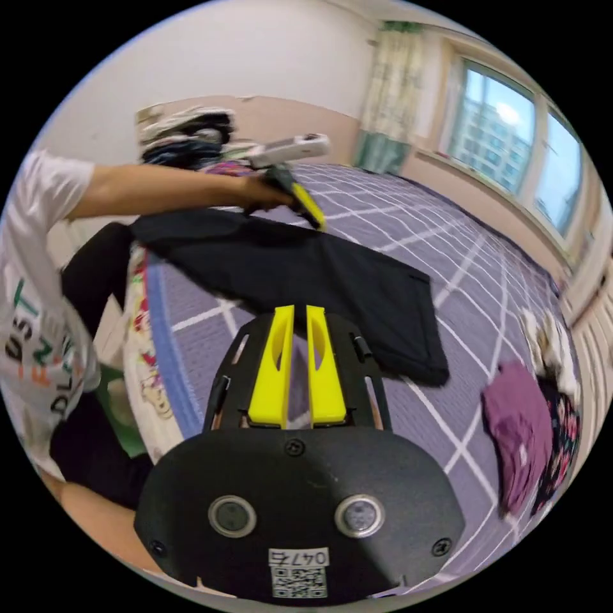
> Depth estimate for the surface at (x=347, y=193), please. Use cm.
Approximately 83 centimetres.
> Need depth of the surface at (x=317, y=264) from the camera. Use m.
The depth is 0.37 metres.
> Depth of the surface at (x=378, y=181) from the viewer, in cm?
Somewhere near 131 centimetres.
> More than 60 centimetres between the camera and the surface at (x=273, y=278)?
nope
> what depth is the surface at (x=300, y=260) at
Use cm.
Roughly 38 centimetres.
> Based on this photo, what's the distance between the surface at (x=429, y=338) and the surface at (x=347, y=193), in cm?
Looks like 87 centimetres.
